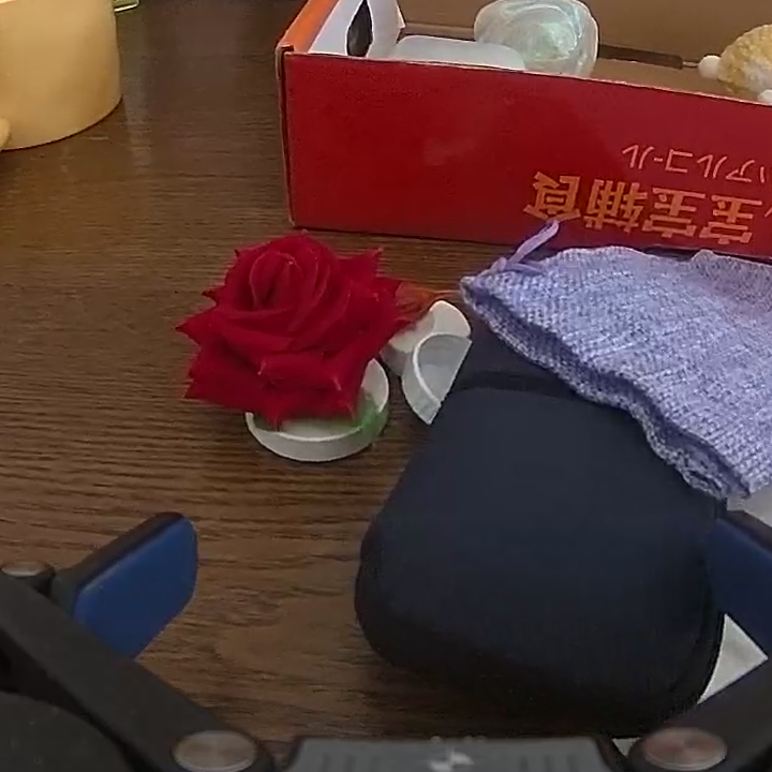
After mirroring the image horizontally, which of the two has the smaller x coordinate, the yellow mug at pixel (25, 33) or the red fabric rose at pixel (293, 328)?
The red fabric rose.
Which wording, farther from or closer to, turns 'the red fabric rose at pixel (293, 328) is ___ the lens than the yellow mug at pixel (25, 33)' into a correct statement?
Closer to.
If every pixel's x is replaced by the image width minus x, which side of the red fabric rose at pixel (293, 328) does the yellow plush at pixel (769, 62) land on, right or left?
Left.
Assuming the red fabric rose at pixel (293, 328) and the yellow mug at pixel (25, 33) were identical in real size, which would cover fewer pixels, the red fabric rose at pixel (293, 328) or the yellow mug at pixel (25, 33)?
The yellow mug.
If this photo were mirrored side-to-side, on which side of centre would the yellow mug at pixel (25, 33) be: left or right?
Right.
